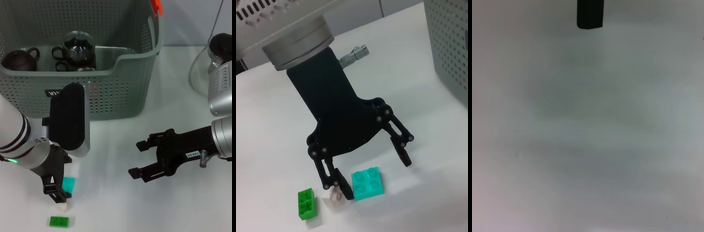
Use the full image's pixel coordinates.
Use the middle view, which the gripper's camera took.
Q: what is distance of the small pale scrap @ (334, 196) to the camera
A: about 312 millimetres
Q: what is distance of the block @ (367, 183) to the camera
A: about 317 millimetres
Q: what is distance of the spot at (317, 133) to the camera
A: about 265 millimetres
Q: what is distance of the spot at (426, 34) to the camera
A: about 563 millimetres
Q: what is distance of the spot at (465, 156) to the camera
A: about 316 millimetres
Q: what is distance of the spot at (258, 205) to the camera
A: about 353 millimetres
